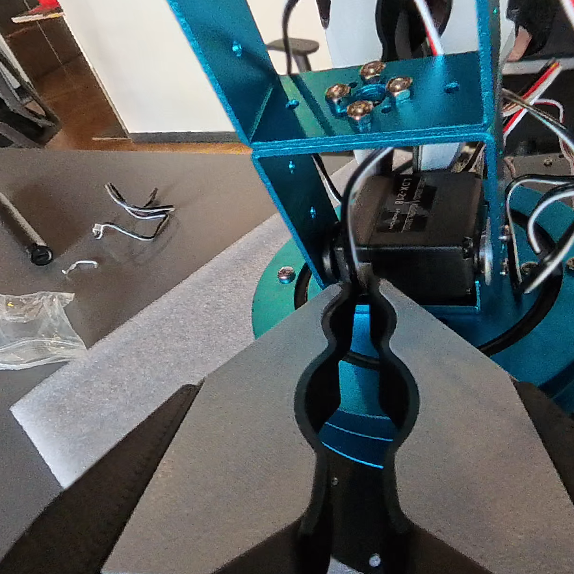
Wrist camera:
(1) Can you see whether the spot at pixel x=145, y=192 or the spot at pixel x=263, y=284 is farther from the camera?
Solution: The spot at pixel x=145, y=192, it's more distant.
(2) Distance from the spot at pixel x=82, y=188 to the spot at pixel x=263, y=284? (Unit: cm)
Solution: roughly 39.0 centimeters
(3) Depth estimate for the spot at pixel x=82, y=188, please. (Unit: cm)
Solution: Looks like 53.4 centimeters.
